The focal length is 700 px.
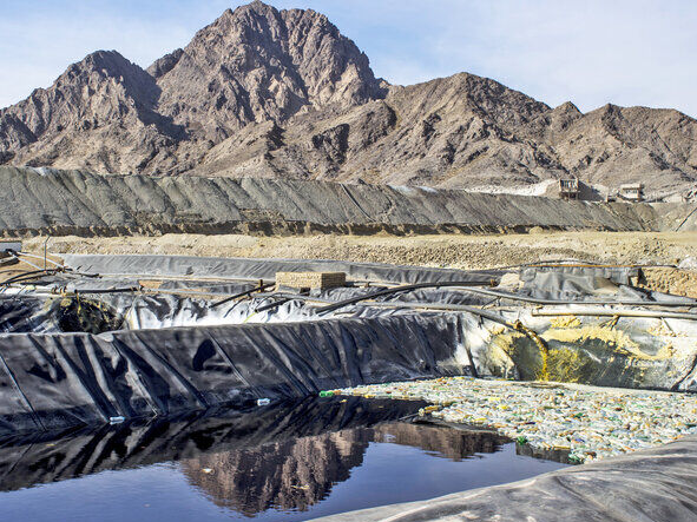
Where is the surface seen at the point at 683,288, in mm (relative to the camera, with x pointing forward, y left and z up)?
(12451, -5842, -473)

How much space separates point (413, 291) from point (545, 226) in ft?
138

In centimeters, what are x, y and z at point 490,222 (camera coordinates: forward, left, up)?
(5140, -1031, 284)

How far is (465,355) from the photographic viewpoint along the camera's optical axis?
361 inches

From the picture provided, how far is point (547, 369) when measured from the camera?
8790mm

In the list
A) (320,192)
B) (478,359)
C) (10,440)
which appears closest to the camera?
(10,440)

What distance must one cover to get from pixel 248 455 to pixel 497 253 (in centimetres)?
2081

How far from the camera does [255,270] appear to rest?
18233 millimetres

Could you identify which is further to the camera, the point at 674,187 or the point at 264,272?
the point at 674,187

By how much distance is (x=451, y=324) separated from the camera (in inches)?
367

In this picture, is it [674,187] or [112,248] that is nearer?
[112,248]

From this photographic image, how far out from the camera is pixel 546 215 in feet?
179

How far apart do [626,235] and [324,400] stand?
2823 centimetres

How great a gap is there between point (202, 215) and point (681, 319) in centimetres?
3936

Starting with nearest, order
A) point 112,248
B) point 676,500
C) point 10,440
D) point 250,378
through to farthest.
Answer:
1. point 676,500
2. point 10,440
3. point 250,378
4. point 112,248

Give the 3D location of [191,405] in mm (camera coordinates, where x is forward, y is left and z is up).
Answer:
(6930, 1566, -1448)

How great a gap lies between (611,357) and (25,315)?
378 inches

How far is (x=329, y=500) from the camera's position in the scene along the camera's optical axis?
15.4 feet

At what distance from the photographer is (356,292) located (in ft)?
38.6

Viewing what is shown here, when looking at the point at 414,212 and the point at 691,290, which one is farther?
the point at 414,212

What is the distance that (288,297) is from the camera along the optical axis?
11.1m

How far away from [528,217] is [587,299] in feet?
147

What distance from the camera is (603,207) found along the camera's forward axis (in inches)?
2299
